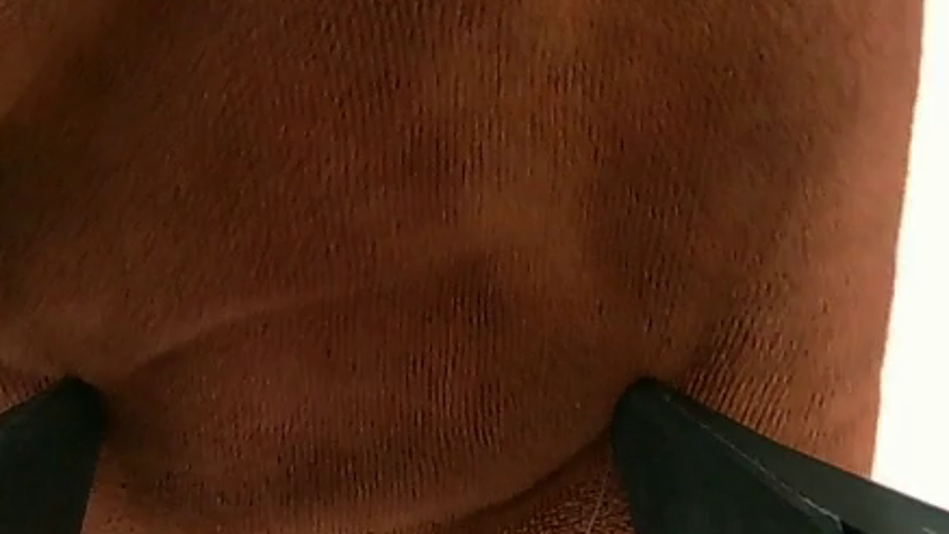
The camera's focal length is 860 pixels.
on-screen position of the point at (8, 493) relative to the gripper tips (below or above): Below.
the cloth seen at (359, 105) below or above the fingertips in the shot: Above.
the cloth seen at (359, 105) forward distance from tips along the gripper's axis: 0.007 metres.
